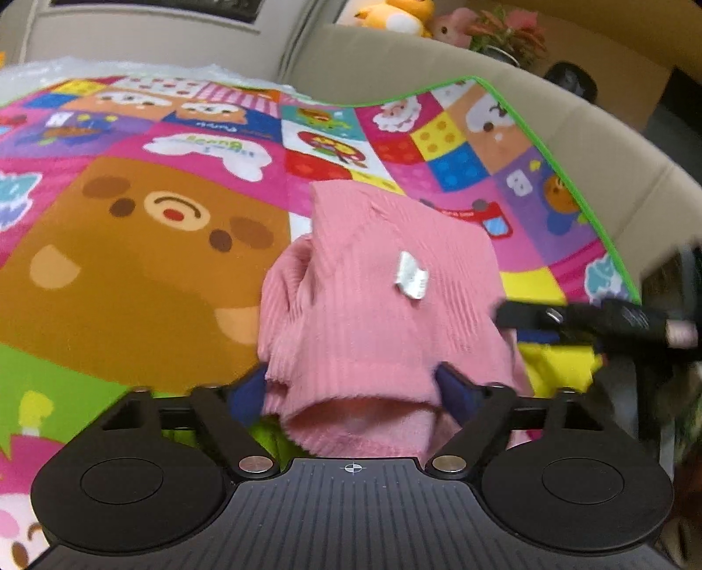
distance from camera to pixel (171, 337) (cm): 15.0
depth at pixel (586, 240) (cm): 40.1
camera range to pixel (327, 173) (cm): 41.4
